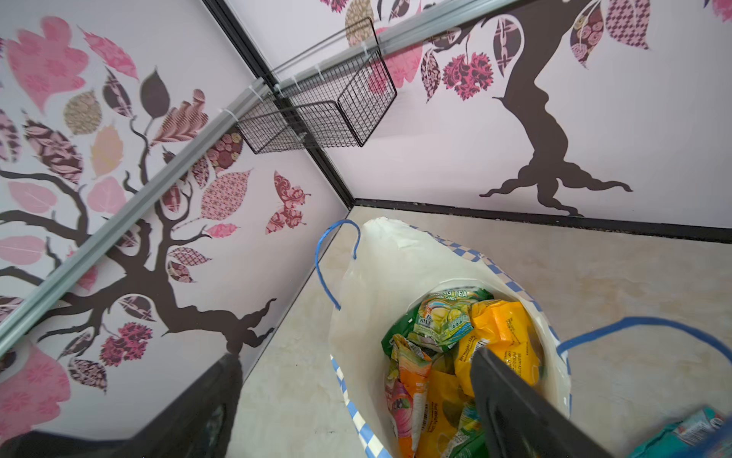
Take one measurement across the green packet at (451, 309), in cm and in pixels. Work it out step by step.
Physical size ≈ 12.6 cm
Endpoints: (426, 347), (466, 287)
Size in the image = √((466 - 426)² + (347 - 287)²) = 72 px
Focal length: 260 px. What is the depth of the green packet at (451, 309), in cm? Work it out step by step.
Distance from the camera = focal length · physical size / size in the image = 260 · 12.6 / 72 = 45.5 cm
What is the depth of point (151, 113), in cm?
51.0
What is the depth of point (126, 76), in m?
0.48
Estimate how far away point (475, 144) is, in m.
0.54
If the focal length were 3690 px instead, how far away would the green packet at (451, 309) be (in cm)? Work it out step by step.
Distance from the camera = focal length · physical size / size in the image = 3690 · 12.6 / 72 = 645.8 cm
